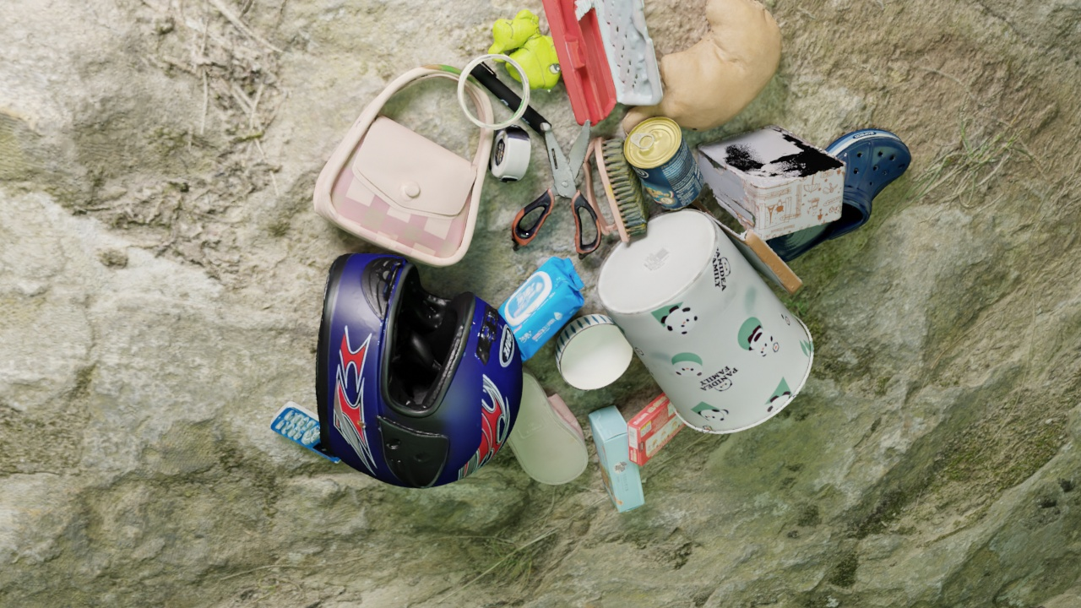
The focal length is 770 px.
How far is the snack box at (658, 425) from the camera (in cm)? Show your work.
Endpoints: (629, 459), (677, 414)
Physical span ≈ 10.6 cm
Span in the image = √((677 − 629)² + (459 − 414)²) = 66 px
Distance from the camera = focal length × physical span / span in the image = 770 × 10.6 / 66 = 123.7 cm
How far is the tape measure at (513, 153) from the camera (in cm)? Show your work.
Endpoints: (510, 126), (510, 181)
Physical span ≈ 6.9 cm
Span in the image = 181 − 126 = 55 px
Distance from the camera = focal length × physical span / span in the image = 770 × 6.9 / 55 = 96.6 cm
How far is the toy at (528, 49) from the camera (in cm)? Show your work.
Endpoints: (493, 23), (560, 78)
Physical span ≈ 10.3 cm
Span in the image = √((560 − 493)² + (78 − 23)²) = 87 px
Distance from the camera = focal length × physical span / span in the image = 770 × 10.3 / 87 = 91.2 cm
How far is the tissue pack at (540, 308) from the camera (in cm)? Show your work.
Endpoints: (568, 258), (524, 360)
Physical span ≈ 15.5 cm
Span in the image = √((568 − 524)² + (360 − 258)²) = 111 px
Distance from the camera = focal length × physical span / span in the image = 770 × 15.5 / 111 = 107.5 cm
